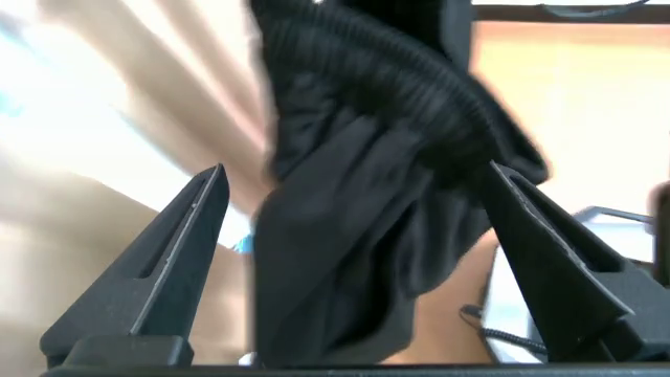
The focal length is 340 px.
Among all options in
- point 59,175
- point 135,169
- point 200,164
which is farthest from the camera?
point 200,164

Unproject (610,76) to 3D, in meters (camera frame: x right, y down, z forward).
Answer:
(1.097, -0.449, 1.326)

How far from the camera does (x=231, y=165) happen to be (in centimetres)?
96.3

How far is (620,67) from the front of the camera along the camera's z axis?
4.368 ft

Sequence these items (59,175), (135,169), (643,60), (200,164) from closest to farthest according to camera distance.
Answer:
(59,175) < (135,169) < (200,164) < (643,60)

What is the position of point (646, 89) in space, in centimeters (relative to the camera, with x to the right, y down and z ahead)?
(118.0, -38.1, 126.7)

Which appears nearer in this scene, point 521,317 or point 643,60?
point 521,317

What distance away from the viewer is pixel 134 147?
0.642 m

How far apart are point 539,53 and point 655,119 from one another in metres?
0.496

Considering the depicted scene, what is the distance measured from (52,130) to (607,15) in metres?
1.893

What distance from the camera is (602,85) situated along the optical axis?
4.336 feet

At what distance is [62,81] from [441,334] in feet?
3.850

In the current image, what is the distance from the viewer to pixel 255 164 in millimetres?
1010

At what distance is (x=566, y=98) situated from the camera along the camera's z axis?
4.394ft

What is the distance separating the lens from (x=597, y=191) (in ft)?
3.834

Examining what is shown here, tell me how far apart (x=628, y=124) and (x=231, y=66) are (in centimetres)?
138.8

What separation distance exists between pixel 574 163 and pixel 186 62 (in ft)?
4.276

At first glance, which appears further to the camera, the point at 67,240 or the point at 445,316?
the point at 445,316

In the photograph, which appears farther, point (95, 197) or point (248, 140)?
point (248, 140)

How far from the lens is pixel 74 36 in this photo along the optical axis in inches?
20.71

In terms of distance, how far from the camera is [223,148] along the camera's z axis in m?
0.896

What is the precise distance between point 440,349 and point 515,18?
4.770ft

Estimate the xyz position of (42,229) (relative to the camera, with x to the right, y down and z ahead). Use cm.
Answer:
(-46.8, 6.3, 54.7)
